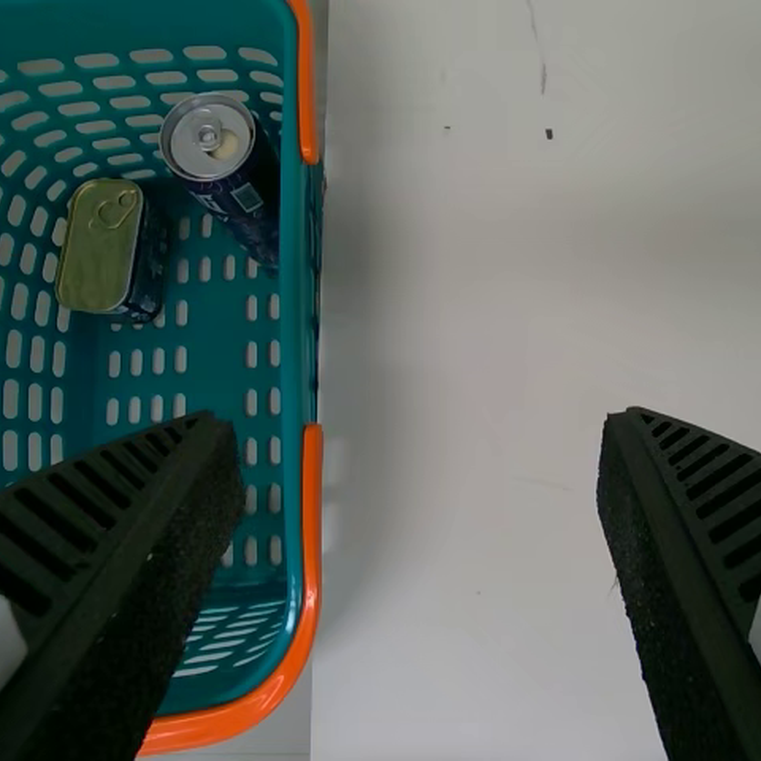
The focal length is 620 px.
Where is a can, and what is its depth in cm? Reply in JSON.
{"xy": [216, 146], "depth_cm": 34.1}
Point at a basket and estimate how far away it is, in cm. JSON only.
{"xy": [68, 86], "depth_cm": 38.8}
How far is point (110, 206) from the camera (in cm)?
44.9
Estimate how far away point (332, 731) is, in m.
0.299
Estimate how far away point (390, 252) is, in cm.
34.1
